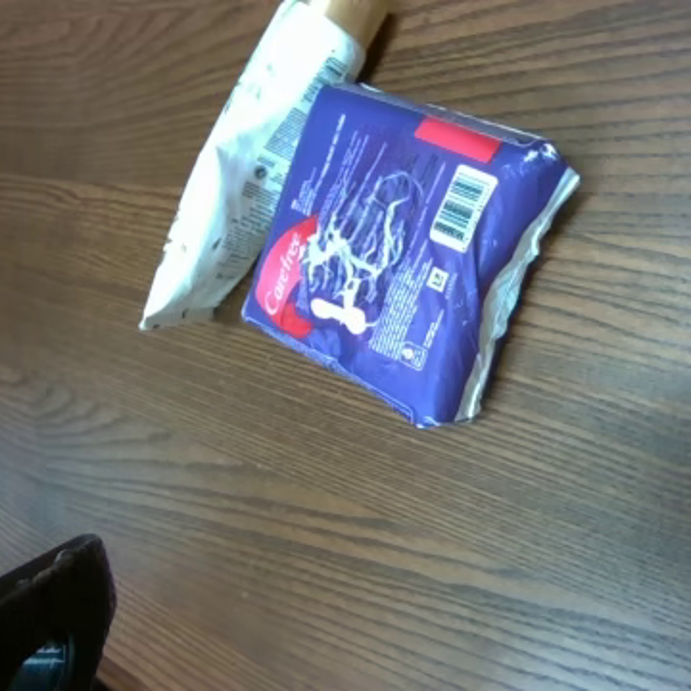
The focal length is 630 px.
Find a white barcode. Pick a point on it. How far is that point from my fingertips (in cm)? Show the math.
Where the fingertips would meet: at (407, 571), depth: about 9.5 cm
White barcode: at (473, 185), depth: about 25.3 cm
Forward = object depth - fingertip depth = 25.3 - 9.5 = 15.8 cm
Right of the fingertips: about 2.6 cm
Down from the fingertips: about -9.9 cm
Straight-line distance = sqrt(forward^2 + right^2 + down^2) = sqrt(15.8^2 + 2.6^2 + (-9.9)^2) = 18.8 cm
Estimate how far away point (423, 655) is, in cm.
32.7
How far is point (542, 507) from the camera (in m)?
0.296
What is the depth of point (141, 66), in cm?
44.2
